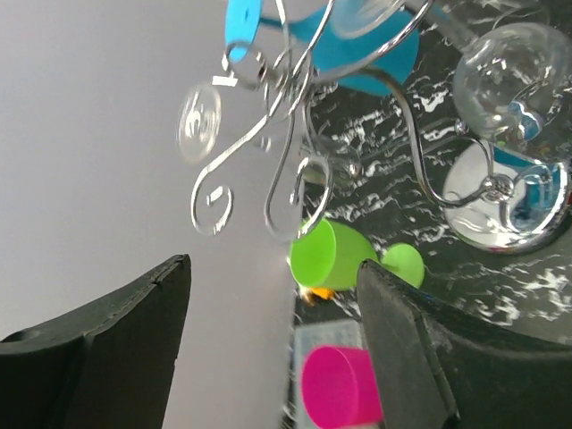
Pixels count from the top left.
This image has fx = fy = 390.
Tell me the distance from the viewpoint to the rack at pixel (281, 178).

30.0 inches

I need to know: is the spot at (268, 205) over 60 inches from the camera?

no

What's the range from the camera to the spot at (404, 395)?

3.7 inches

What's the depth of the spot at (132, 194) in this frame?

23.3 inches

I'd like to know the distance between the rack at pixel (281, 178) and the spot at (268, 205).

2.9 inches

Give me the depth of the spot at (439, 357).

3.0 inches

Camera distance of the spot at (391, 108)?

24.7 inches

